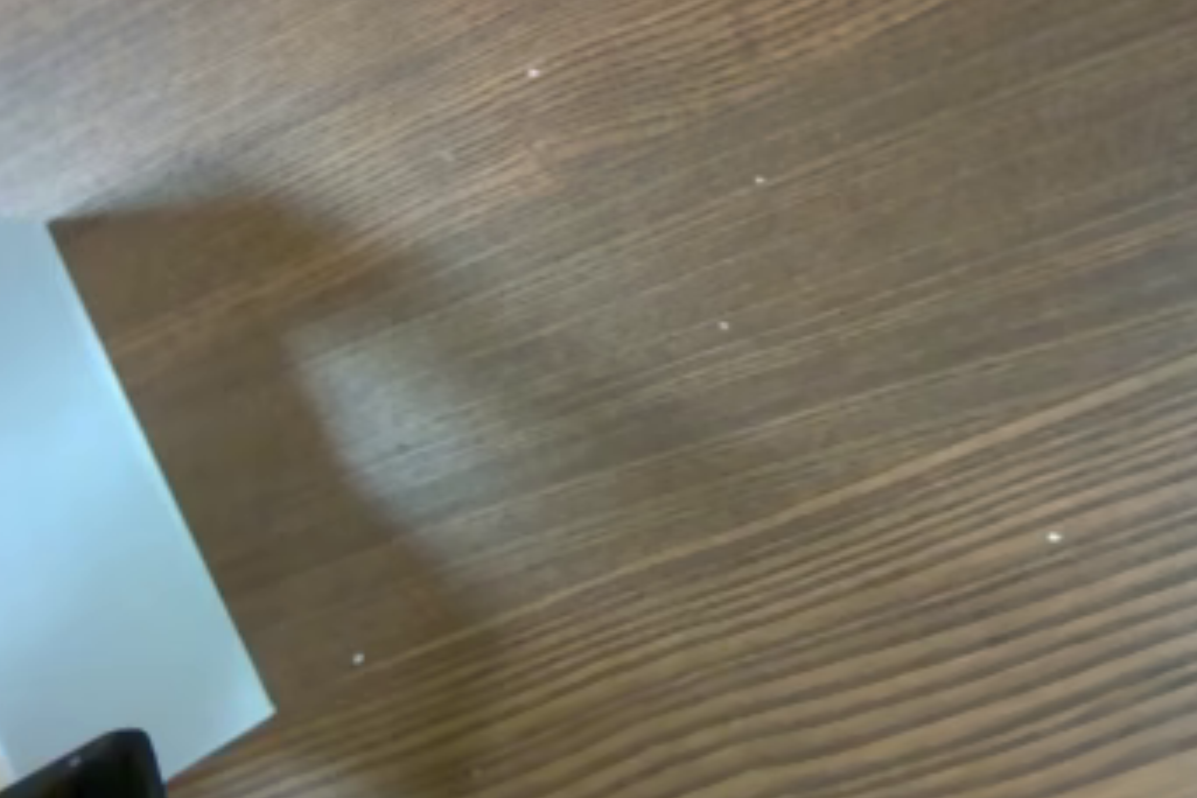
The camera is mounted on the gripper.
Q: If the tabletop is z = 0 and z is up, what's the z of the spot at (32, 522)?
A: Approximately 62 mm
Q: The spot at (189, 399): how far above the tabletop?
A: Approximately 0 mm
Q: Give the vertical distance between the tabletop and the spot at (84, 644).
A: Approximately 63 mm
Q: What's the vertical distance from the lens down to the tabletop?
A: Approximately 340 mm
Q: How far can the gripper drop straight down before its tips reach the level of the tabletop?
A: Approximately 248 mm
